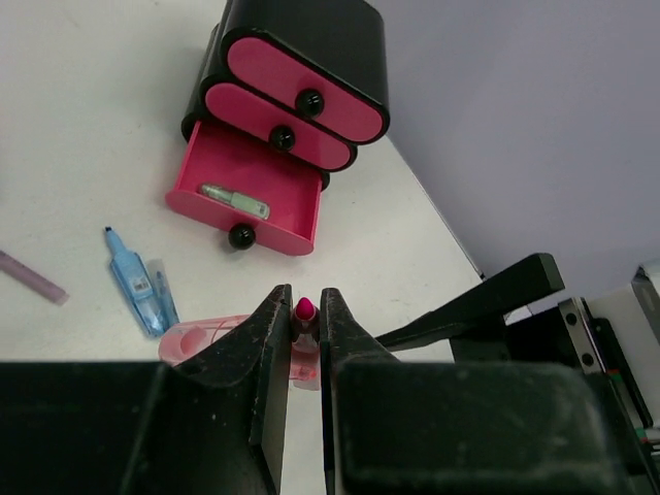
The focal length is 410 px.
Q1. Tell me the distance between the camera and the spot at pixel (540, 230).
A1. 705 millimeters, roughly.

Q2. What's the camera's distance to the spot at pixel (455, 465)?
A2. Maybe 29 millimeters.

Q3. Assess if the spot at pixel (566, 279) is at a larger distance from the camera than the spot at pixel (580, 104). Return a boolean.
A3. True

Q4. Looking at this photo, what's the depth of the spot at pixel (484, 315)?
A4. Approximately 215 millimeters.

